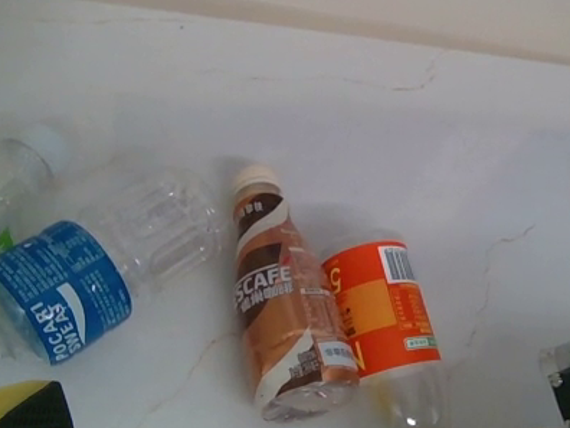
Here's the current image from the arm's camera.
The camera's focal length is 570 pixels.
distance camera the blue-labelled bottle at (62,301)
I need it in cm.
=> I'd say 28.0 cm.
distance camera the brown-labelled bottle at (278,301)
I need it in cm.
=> I'd say 31.5 cm.
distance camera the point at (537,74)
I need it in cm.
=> I'd say 60.2 cm.
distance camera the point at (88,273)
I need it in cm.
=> I'd say 28.8 cm.
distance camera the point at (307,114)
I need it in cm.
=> I'd say 47.1 cm.
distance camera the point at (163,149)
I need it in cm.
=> I'd say 41.5 cm.
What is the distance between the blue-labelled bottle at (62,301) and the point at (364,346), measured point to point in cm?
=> Roughly 16.0 cm.
